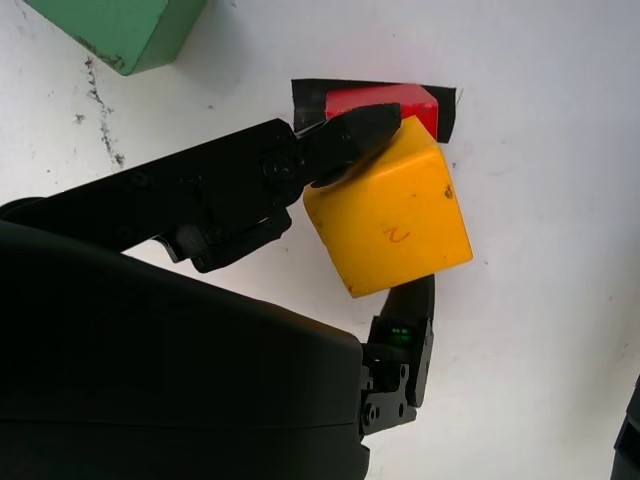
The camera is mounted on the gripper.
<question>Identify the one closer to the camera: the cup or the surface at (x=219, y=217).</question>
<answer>I can't tell, because I don't see any cup.</answer>
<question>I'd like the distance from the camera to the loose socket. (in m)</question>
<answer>I'd need a view that shows the loose socket, and this one doesn't.</answer>
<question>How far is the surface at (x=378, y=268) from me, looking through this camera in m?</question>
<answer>0.141 m</answer>
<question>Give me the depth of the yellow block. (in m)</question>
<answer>0.131 m</answer>
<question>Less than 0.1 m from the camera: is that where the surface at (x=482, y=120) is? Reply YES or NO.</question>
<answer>NO</answer>
